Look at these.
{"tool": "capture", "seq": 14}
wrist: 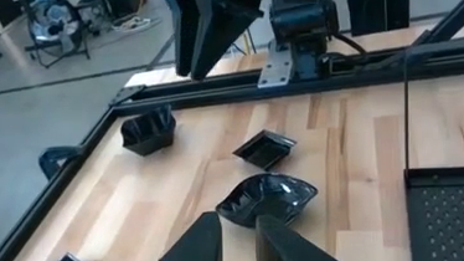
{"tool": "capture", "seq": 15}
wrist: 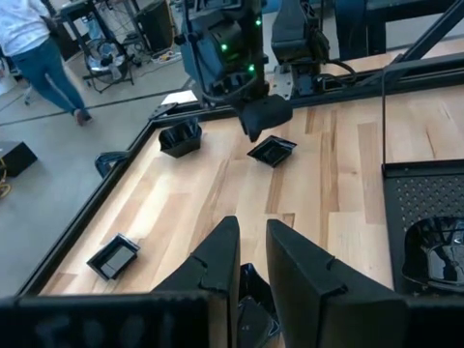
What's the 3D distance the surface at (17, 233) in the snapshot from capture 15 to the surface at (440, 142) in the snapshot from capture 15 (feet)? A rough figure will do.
8
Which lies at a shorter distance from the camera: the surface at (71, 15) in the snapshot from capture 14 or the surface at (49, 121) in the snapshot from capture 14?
surface at (49, 121) in the snapshot from capture 14
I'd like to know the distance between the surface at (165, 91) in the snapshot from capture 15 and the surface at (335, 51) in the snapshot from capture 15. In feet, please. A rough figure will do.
9
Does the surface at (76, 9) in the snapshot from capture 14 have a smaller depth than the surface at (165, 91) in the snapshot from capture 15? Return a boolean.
False
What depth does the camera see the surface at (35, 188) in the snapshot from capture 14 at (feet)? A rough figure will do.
7
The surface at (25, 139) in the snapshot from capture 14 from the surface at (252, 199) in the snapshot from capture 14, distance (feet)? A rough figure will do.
9
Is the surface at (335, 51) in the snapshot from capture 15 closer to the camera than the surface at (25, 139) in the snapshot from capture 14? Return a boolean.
True
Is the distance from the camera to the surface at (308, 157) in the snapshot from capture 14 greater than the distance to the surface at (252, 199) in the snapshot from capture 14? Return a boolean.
True
